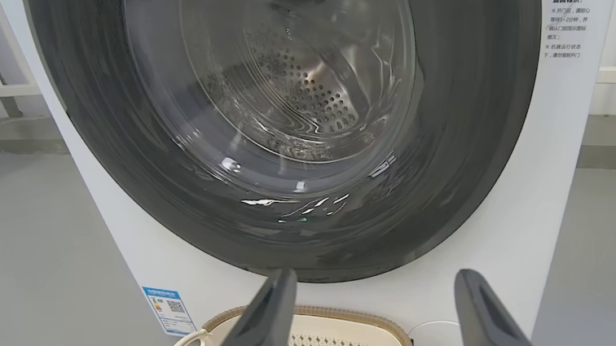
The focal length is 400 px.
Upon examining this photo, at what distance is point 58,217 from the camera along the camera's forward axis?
1.147m

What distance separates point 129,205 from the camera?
1.837 ft

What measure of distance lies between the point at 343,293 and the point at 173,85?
0.317m

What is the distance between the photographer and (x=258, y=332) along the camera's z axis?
0.276ft

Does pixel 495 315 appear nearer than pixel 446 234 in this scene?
Yes

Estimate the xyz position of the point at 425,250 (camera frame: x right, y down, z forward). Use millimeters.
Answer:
(117, 76, 389)

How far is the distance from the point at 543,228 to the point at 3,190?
1517 millimetres

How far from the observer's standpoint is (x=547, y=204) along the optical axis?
0.369 metres

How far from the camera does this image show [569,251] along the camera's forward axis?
29.06 inches

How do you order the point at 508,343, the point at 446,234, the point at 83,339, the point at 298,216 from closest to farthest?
1. the point at 508,343
2. the point at 446,234
3. the point at 298,216
4. the point at 83,339

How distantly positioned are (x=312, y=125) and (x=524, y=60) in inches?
9.49

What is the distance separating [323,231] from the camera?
428mm

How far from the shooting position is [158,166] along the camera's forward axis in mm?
471

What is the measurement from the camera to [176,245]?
56.9cm

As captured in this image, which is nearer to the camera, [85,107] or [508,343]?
[508,343]

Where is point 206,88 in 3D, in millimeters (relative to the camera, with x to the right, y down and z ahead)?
(-114, -96, 497)

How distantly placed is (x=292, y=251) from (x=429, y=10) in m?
0.277

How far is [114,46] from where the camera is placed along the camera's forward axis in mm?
440

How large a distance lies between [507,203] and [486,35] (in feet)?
0.551

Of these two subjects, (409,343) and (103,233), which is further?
(103,233)

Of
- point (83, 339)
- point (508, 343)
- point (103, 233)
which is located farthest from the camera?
point (103, 233)

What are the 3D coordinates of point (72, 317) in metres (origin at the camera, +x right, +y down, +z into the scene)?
(-0.431, 0.269, 0.781)

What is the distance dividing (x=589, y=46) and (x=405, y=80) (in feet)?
0.502
